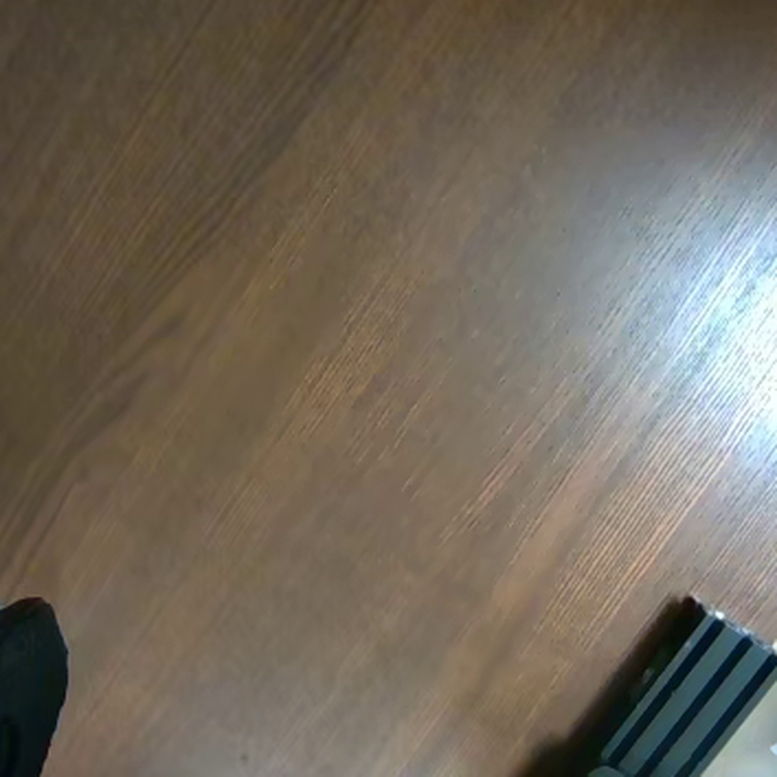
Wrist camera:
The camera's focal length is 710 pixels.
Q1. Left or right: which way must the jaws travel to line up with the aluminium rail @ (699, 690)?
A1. My answer: right.

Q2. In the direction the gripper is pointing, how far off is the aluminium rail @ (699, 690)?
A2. 224 millimetres more.

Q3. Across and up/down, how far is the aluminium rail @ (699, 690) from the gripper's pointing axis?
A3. It's 167 millimetres right and 259 millimetres down.

